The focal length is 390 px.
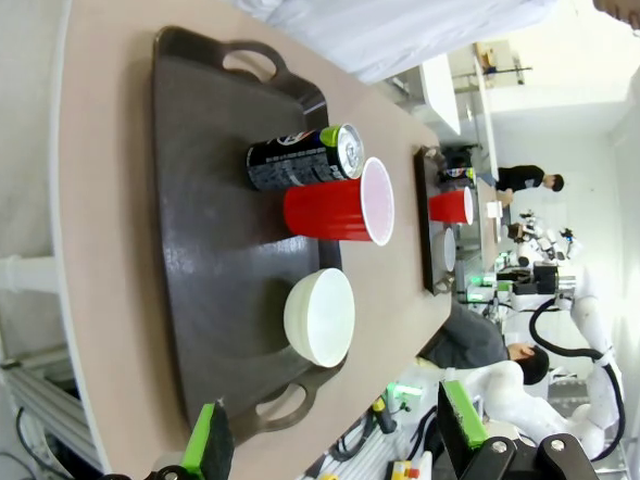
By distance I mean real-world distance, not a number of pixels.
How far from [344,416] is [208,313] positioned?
0.31 metres

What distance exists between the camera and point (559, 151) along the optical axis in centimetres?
413.2

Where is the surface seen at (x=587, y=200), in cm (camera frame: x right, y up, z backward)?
(319.3, 49.4, -394.8)

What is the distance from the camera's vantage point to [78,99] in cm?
25.0

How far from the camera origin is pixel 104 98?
0.27m

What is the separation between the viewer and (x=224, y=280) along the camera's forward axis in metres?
0.38

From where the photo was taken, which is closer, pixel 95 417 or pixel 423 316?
pixel 95 417

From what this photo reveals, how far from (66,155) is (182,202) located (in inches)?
4.71

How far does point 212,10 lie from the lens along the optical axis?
38.2 cm

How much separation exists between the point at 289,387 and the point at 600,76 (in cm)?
451.1

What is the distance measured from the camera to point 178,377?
32.0 cm

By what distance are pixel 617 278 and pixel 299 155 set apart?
4.84m

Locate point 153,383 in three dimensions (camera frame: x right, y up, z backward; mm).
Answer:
(-143, -123, -303)

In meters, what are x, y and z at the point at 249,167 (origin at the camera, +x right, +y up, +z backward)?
(-0.073, 0.075, -0.401)

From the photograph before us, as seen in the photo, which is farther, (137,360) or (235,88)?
(235,88)

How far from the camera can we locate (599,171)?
3842 millimetres

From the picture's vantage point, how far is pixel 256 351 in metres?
0.41

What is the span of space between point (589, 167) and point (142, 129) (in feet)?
16.47

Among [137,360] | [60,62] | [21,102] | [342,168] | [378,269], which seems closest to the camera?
[60,62]

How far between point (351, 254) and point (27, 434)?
100.2cm

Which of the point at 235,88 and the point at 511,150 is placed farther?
the point at 511,150

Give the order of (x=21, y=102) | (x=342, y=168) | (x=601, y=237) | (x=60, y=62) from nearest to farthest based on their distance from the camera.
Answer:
(x=60, y=62) → (x=342, y=168) → (x=21, y=102) → (x=601, y=237)

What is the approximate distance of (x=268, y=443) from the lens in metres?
0.41
